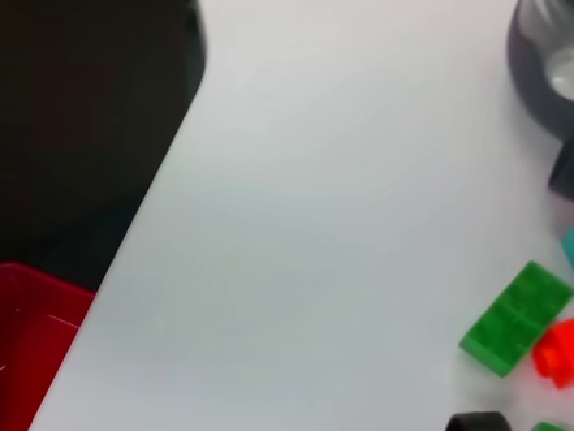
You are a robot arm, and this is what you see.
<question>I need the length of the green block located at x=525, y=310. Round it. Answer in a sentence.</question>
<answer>At full length, the green block located at x=525, y=310 measures close to 0.03m.</answer>
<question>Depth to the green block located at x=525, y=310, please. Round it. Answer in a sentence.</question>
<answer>The distance from the camera to the green block located at x=525, y=310 is 0.23m.</answer>
